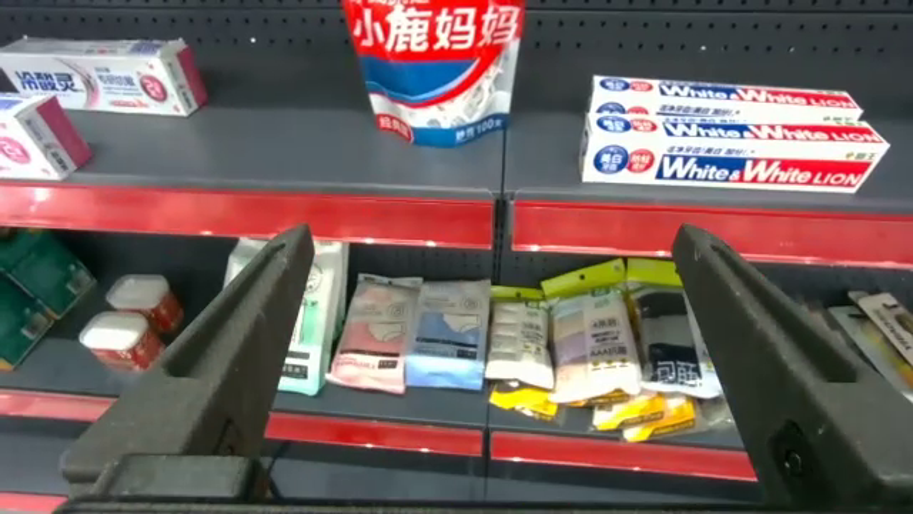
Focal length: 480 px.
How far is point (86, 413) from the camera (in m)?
0.737
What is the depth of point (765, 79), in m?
0.536
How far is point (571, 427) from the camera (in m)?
0.669
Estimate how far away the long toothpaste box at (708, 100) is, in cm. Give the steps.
Physical size ≈ 20.8 cm
Endpoints: (592, 94), (862, 110)
Size in pixels = √((862 − 592)² + (110 − 94)²) = 270 px
Depth = focal length × physical size / size in pixels = 480 × 20.8 / 270 = 37.0 cm
